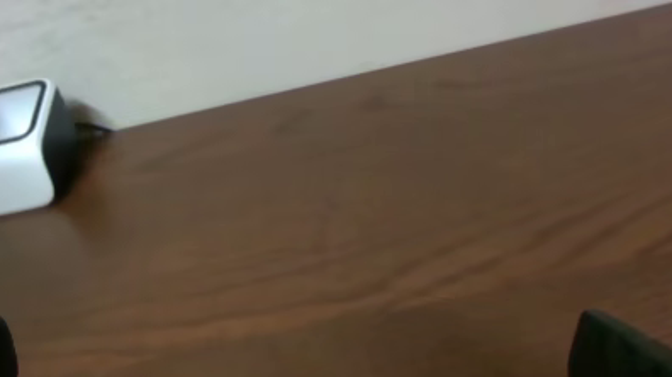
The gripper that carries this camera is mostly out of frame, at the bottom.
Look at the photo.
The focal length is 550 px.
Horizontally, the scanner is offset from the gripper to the left.
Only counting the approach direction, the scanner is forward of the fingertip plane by 0.361 m.
